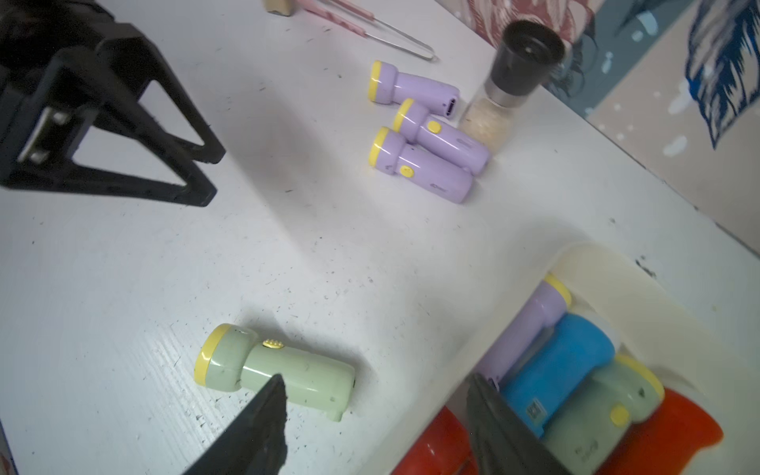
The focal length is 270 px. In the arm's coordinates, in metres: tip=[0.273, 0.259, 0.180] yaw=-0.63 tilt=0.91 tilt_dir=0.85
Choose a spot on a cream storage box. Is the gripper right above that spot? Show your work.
Cream storage box: at (617, 268)
Spot straight below the gripper: (356, 375)
Gap right in the image: about 0.227 m
Gap up in the image: about 0.085 m
Image right, in the arm's axes = (cos(yaw), sin(yaw)) = (cos(-0.63), sin(-0.63)) = (0.808, -0.589)
Image up, in the arm's axes = (-sin(yaw), cos(yaw)) = (0.589, 0.808)
Move = gap right * image right + gap up * image up = 0.227 * (0.808, -0.589) + 0.085 * (0.589, 0.808) = (0.233, -0.065) m
New position = tip + move = (0.273, 0.259) + (0.233, -0.065) = (0.506, 0.194) m
Distance to move = sqrt(0.233^2 + (-0.065)^2) = 0.242 m
Lined up (within 0.02 m)? 0.242 >= 0.02, so no
